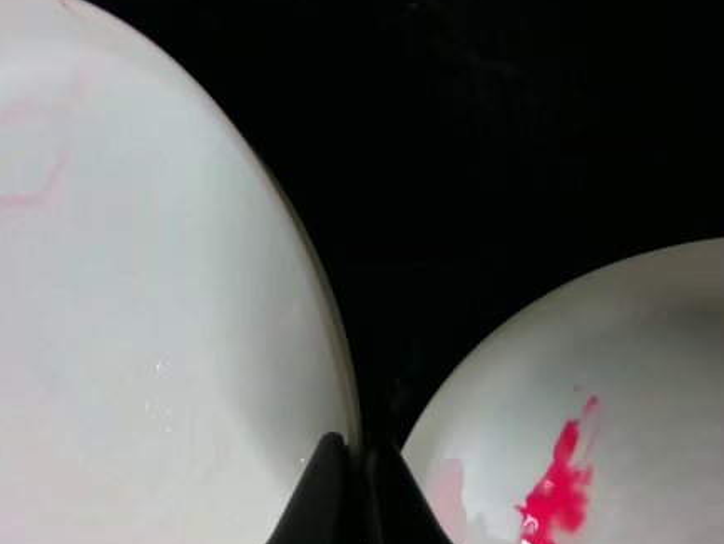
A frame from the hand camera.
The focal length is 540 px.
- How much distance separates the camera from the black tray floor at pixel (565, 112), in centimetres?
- 15.7 centimetres
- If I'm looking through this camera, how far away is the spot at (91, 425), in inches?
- 5.6 inches
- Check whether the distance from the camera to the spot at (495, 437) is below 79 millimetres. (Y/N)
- N
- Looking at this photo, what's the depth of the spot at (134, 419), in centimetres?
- 13.9 centimetres
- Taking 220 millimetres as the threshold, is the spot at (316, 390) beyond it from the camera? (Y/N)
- N
